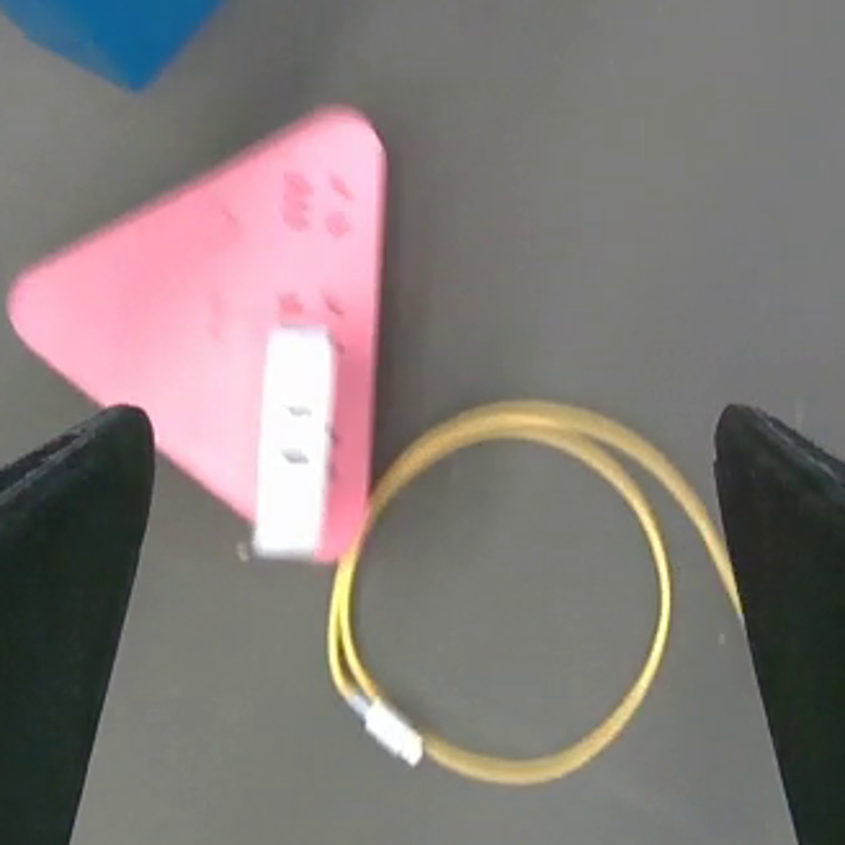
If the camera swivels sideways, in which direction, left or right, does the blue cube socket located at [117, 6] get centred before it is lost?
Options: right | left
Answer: left
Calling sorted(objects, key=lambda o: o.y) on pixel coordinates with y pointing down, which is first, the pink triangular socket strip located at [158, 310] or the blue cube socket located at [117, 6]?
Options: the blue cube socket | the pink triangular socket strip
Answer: the blue cube socket
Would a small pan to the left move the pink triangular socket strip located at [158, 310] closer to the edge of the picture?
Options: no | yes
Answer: no
